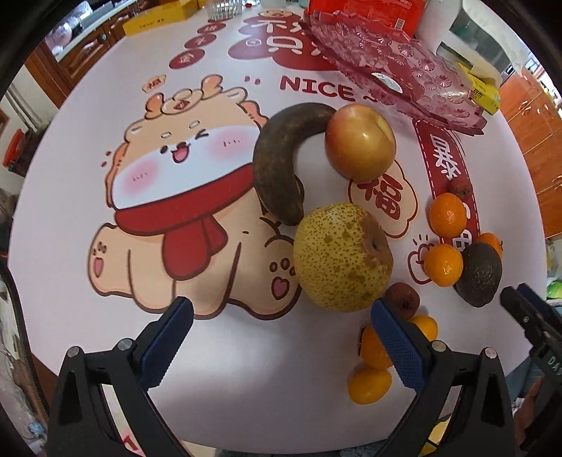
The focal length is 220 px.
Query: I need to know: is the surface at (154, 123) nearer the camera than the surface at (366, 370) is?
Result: No
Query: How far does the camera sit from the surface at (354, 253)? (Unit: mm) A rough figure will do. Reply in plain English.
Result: The depth is 110 millimetres.
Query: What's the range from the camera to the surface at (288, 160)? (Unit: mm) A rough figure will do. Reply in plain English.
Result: Close to 157 millimetres.
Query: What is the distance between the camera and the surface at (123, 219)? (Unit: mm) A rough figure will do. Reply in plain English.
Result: I'd say 162 millimetres.
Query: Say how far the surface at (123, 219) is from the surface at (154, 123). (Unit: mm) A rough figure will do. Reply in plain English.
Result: roughly 113 millimetres
